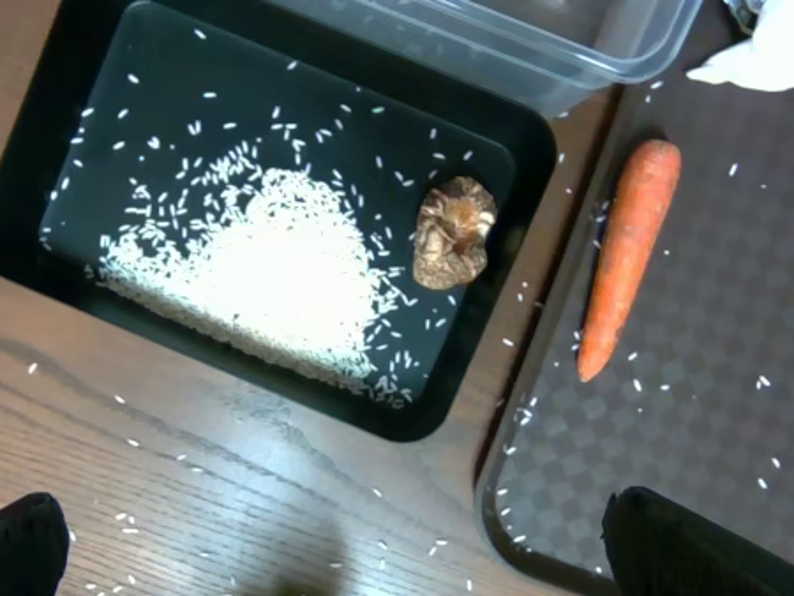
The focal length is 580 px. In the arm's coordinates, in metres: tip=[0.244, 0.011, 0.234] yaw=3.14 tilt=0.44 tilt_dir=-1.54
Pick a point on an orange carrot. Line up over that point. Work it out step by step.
Orange carrot: at (648, 182)
Spot straight below the gripper: (341, 367)
Gap right in the picture ≈ 0.163 m
Gap up in the picture ≈ 0.103 m
Picture right, in the arm's axes = (cos(yaw), sin(yaw)) = (cos(3.14), sin(3.14)) = (-1.000, 0.002)
Picture up, in the arm's axes = (-sin(yaw), cos(yaw)) = (-0.002, -1.000)
Move = gap right · picture right + gap up · picture up = 0.163 · (-1.000, 0.002) + 0.103 · (-0.002, -1.000) = (-0.163, -0.103) m
Goal = tip + move = (0.244, 0.011) + (-0.163, -0.103) = (0.081, -0.092) m
Distance to move = √((-0.163)² + (-0.103)²) = 0.193 m
Lined up already (within 0.02 m)? 0.193 ≥ 0.02, so no
